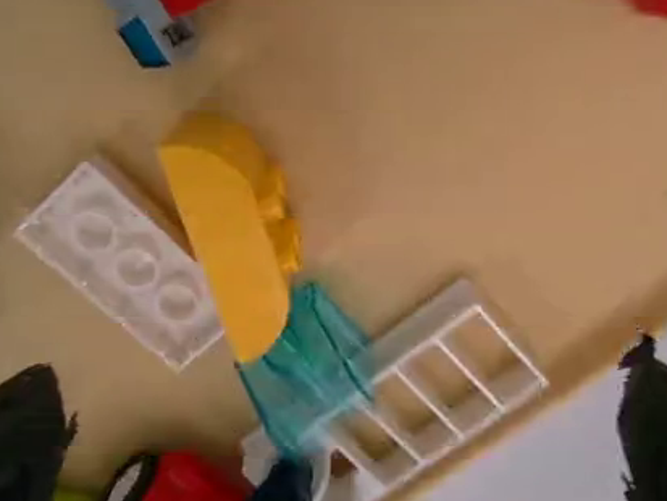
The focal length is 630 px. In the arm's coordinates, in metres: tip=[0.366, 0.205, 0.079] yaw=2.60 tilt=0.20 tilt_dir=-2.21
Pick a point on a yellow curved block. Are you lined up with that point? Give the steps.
Yellow curved block: pixel (226, 243)
Going straight down, the gripper lands at: (335, 196)
Error right in the image ~ -0.028 m
Error up in the image ~ -0.002 m
Image right, in the arm's axes = (cos(yaw), sin(yaw)) = (cos(2.60), sin(2.60)) = (-0.857, 0.516)
Image up, in the arm's axes = (-sin(yaw), cos(yaw)) = (-0.516, -0.857)
Move = error right * image right + error up * image up = -0.028 * (-0.857, 0.516) + (-0.002) * (-0.516, -0.857) = (0.025, -0.013) m
Goal = tip + move = (0.366, 0.205) + (0.025, -0.013) = (0.391, 0.192) m
Distance to move = sqrt(0.025**2 + (-0.013)**2) = 0.028 m
Lined up (within 0.02 m)? 0.028 >= 0.02, so no
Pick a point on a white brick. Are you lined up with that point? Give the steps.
White brick: pixel (126, 262)
Going straight down, the gripper lands at: (335, 196)
Error right in the image ~ -0.061 m
Error up in the image ~ -0.016 m
Image right, in the arm's axes = (cos(yaw), sin(yaw)) = (cos(2.60), sin(2.60)) = (-0.857, 0.516)
Image up, in the arm's axes = (-sin(yaw), cos(yaw)) = (-0.516, -0.857)
Move = error right * image right + error up * image up = -0.061 * (-0.857, 0.516) + (-0.016) * (-0.516, -0.857) = (0.061, -0.018) m
Goal = tip + move = (0.366, 0.205) + (0.061, -0.018) = (0.427, 0.187) m
Distance to move = sqrt(0.061**2 + (-0.018)**2) = 0.064 m
Lined up (within 0.02 m)? 0.064 >= 0.02, so no
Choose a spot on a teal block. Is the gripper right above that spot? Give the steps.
Teal block: pixel (310, 375)
Going straight down, the gripper lands at: (335, 196)
Error right in the image ~ -0.007 m
Error up in the image ~ -0.050 m
Image right, in the arm's axes = (cos(yaw), sin(yaw)) = (cos(2.60), sin(2.60)) = (-0.857, 0.516)
Image up, in the arm's axes = (-sin(yaw), cos(yaw)) = (-0.516, -0.857)
Move = error right * image right + error up * image up = -0.007 * (-0.857, 0.516) + (-0.050) * (-0.516, -0.857) = (0.032, 0.039) m
Goal = tip + move = (0.366, 0.205) + (0.032, 0.039) = (0.398, 0.244) m
Distance to move = sqrt(0.032**2 + 0.039**2) = 0.050 m
Lined up (within 0.02 m)? 0.050 >= 0.02, so no
